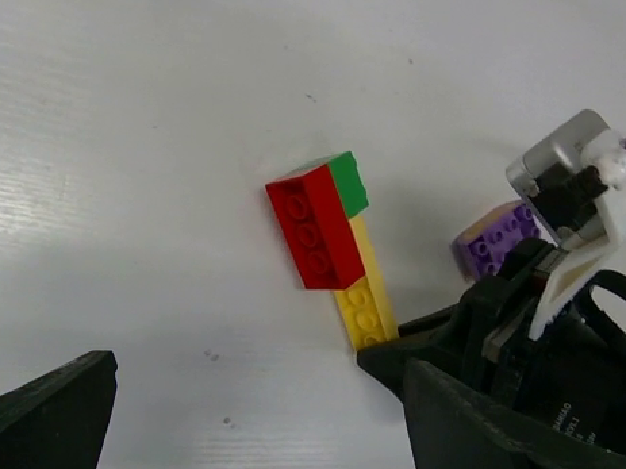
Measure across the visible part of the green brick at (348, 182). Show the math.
Real size ≈ 3.3 cm
Edges: (338, 154), (359, 211)
Size in the image = √((359 - 338)² + (211 - 154)²) = 61 px
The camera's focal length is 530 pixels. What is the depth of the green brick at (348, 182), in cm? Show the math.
Distance = focal length · real size / size in the image = 530 · 3.3 / 61 = 28.7 cm
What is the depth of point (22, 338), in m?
0.26
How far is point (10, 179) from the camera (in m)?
0.25
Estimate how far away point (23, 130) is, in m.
0.25
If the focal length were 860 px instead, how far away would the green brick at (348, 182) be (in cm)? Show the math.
Distance = focal length · real size / size in the image = 860 · 3.3 / 61 = 46.5 cm
